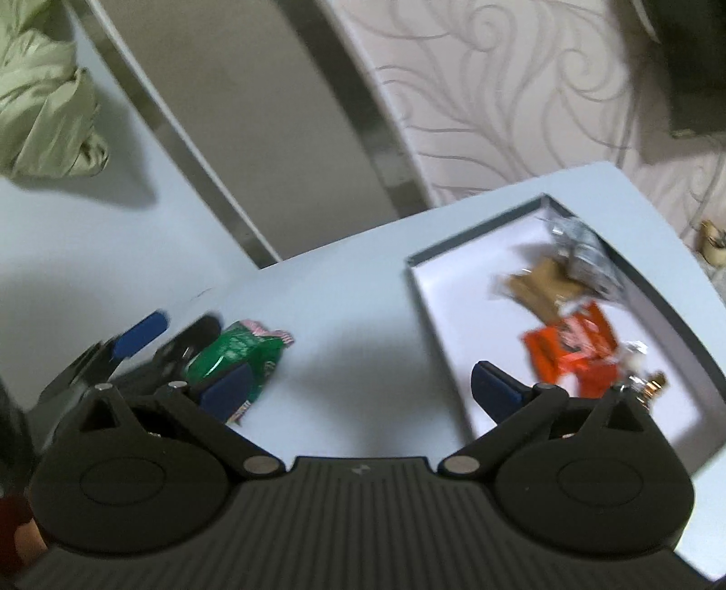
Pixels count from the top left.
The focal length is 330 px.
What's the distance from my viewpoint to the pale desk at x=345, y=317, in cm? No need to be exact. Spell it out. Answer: forty centimetres
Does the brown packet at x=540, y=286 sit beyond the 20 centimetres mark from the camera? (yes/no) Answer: yes
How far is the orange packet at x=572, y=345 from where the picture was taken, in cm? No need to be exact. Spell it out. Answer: twenty-two centimetres
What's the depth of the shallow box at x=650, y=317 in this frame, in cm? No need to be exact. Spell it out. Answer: twenty centimetres
